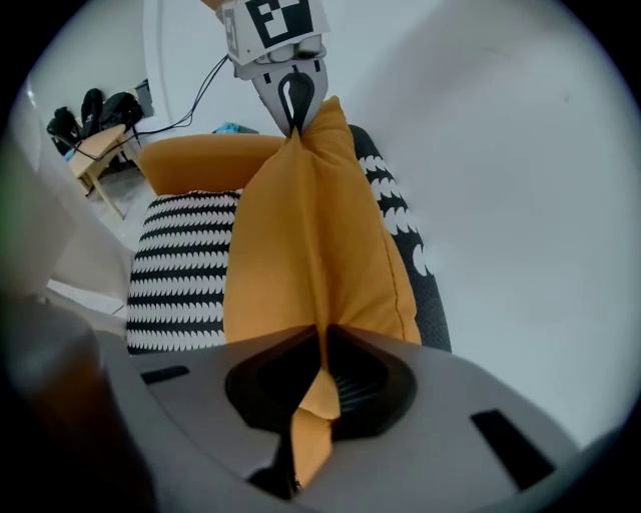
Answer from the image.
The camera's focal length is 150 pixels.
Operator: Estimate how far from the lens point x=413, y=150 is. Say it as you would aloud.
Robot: Twenty-two centimetres.
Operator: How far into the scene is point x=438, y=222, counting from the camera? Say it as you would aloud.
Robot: Nineteen centimetres.
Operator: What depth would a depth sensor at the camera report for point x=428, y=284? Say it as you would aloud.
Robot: Eighteen centimetres.
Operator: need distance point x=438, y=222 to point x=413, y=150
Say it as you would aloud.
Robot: Fourteen centimetres.
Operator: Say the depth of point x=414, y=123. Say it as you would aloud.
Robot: Twenty centimetres.
